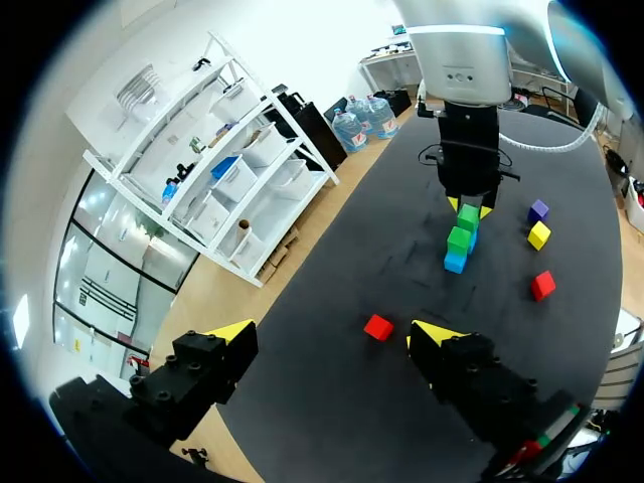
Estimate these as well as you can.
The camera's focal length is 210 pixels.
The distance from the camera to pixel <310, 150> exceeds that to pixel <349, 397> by 125.0 centimetres.
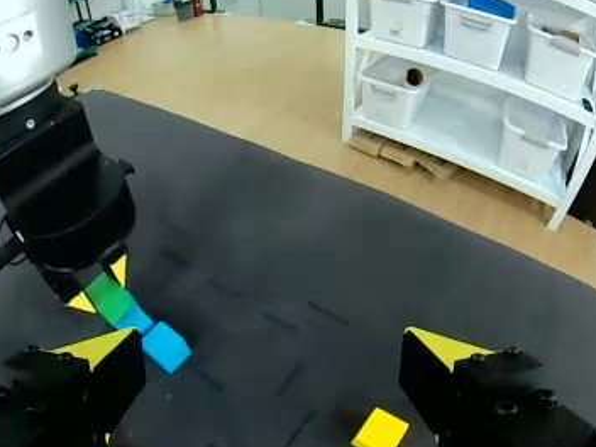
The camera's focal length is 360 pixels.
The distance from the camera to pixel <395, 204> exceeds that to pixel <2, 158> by 29.1 centimetres.
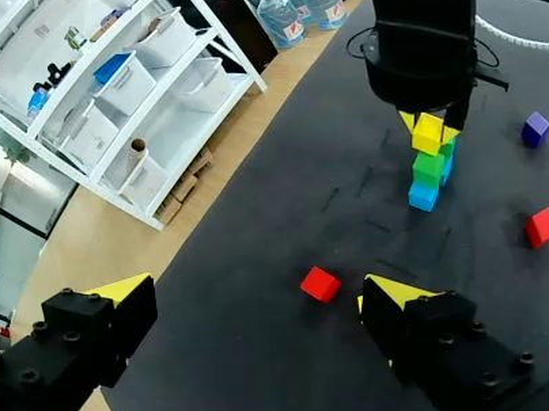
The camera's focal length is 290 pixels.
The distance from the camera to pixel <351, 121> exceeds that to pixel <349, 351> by 13.8 centimetres.
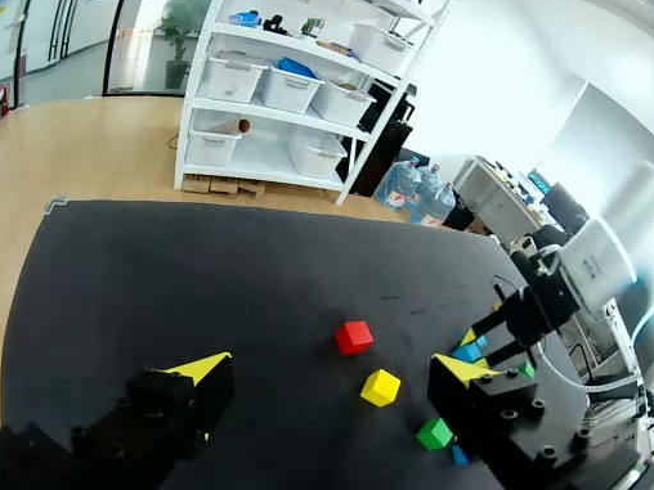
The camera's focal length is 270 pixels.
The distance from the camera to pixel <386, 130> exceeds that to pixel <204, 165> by 33.6 centimetres.
